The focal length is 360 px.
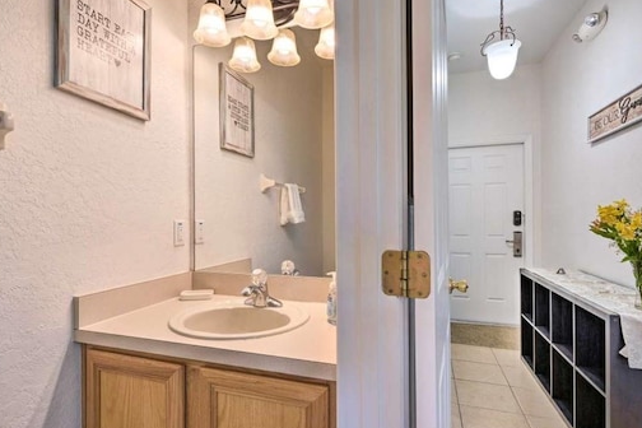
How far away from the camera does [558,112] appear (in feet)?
10.2

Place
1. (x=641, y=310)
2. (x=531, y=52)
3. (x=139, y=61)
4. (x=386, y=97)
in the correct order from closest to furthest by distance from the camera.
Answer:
(x=386, y=97) < (x=139, y=61) < (x=641, y=310) < (x=531, y=52)

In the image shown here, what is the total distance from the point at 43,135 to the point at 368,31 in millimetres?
950

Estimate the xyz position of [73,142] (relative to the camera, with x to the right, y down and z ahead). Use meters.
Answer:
(-0.77, -0.22, 1.10)

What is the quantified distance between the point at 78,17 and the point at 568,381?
2913 mm

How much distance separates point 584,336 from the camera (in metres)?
1.90

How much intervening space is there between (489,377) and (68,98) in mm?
2907

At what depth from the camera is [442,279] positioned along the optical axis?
876mm

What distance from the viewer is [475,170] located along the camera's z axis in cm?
371

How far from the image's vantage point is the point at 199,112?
5.45ft

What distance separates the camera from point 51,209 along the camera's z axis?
1.03 meters

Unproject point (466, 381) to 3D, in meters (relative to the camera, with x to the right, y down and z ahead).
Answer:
(1.00, 1.16, 2.54)

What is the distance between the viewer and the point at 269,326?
1.33 meters

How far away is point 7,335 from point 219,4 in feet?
4.86

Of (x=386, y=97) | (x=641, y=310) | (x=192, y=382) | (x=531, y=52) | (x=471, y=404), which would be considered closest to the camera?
(x=386, y=97)

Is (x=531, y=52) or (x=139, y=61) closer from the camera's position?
(x=139, y=61)

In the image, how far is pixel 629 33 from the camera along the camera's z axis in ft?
6.99

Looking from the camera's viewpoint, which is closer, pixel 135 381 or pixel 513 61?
pixel 135 381

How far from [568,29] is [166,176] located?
10.3 feet

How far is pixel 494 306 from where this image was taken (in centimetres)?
365

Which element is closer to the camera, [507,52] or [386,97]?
[386,97]

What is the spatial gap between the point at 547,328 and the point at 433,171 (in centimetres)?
240

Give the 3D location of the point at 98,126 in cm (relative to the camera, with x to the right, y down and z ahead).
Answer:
(-74, -29, 119)
